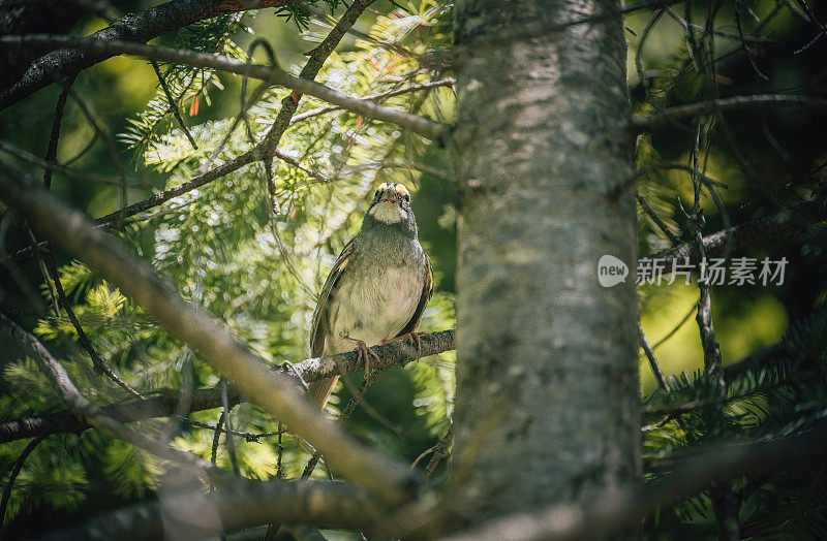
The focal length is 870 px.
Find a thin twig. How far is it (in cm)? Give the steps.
Location: (172, 102)
Opposite edges: (151, 59), (194, 149)
Apparent size = sqrt((194 - 151)**2 + (149 - 59)**2) = 100 px
Physical size ~ 6.2 cm
Depth = focal length * physical size / apparent size = 870 * 6.2 / 100 = 53.9 cm
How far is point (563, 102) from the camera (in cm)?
47.5
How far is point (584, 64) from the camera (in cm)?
48.0
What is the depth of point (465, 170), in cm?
48.5
